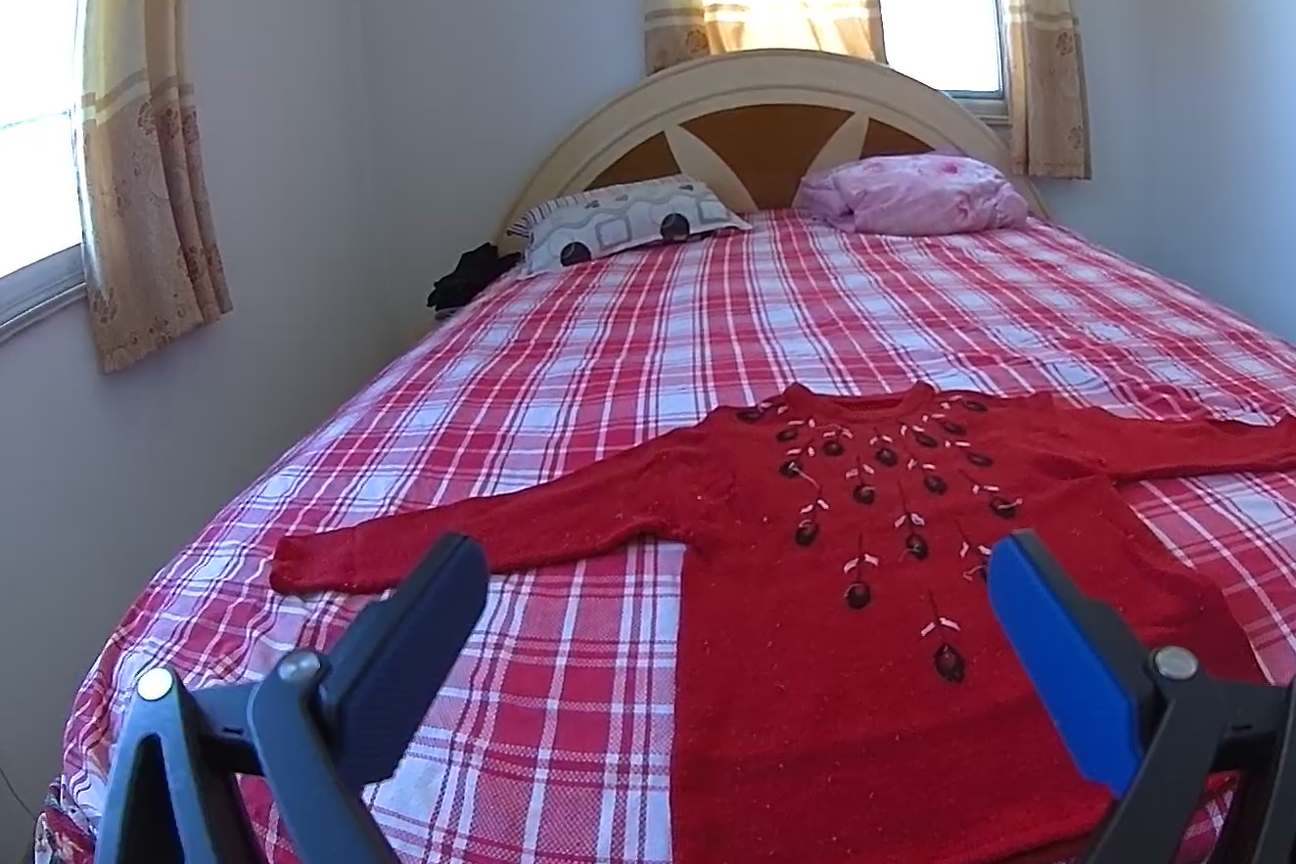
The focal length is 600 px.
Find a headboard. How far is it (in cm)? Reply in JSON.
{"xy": [770, 115], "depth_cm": 184.3}
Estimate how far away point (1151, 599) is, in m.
0.312
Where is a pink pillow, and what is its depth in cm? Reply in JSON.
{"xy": [911, 195], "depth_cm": 149.4}
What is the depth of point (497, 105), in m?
1.867
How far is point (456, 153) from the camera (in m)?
1.924
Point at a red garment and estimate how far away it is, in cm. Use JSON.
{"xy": [868, 748], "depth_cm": 27.3}
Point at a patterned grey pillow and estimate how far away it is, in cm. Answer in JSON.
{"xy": [569, 230], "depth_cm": 149.5}
